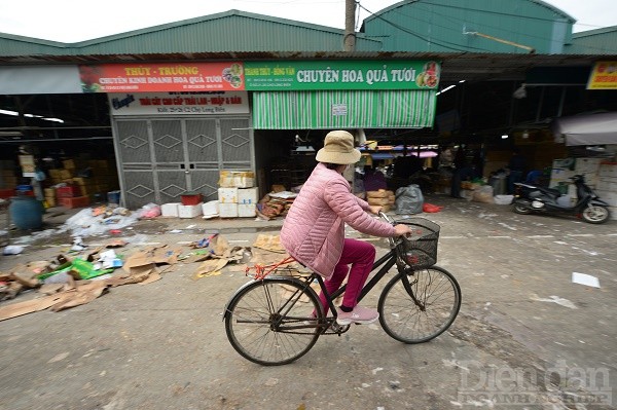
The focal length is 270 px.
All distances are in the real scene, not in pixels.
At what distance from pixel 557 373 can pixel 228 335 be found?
2.75 meters

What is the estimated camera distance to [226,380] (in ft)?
7.36

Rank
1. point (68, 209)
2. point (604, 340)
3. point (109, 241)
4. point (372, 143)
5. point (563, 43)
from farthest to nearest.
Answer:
point (563, 43)
point (68, 209)
point (372, 143)
point (109, 241)
point (604, 340)

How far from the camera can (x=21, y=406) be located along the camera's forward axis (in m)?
2.05

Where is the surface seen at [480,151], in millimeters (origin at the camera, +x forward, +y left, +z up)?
(14062, -8880, 2757)

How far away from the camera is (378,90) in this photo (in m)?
7.35

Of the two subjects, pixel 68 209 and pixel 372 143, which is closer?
pixel 372 143

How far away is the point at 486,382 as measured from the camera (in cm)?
217

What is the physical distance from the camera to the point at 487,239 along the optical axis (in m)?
5.71

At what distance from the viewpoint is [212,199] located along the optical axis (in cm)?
823

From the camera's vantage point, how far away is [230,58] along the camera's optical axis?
6902 millimetres

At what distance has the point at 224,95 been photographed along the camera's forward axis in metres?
7.72

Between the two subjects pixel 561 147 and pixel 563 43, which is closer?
pixel 561 147

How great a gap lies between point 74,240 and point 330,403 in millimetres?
6740

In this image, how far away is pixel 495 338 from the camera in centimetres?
268

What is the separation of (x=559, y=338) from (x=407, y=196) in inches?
218

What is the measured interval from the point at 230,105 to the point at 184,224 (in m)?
3.58

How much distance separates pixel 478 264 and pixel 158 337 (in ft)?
15.4

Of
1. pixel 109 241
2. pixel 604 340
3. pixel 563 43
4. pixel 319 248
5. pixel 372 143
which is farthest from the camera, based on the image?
pixel 563 43

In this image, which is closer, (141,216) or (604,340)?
(604,340)

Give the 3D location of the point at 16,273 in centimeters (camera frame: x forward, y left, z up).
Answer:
(412, 440, -104)

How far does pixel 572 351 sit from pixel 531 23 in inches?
743

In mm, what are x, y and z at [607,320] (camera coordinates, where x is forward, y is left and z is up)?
(2996, -3281, -1265)
